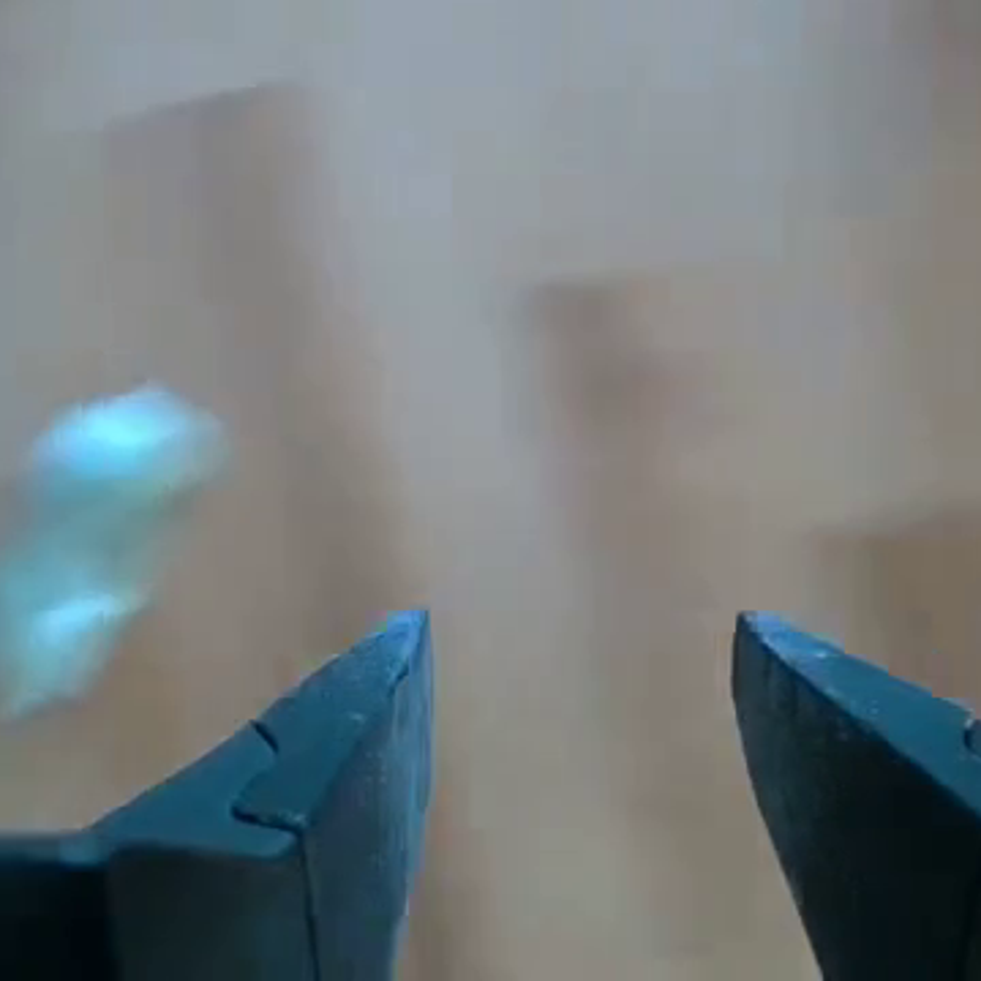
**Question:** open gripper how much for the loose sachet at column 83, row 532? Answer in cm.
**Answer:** 2.9 centimetres

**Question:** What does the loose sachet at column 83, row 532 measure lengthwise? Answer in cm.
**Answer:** 7.0 centimetres

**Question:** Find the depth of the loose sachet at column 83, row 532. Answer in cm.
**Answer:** 17.6 centimetres

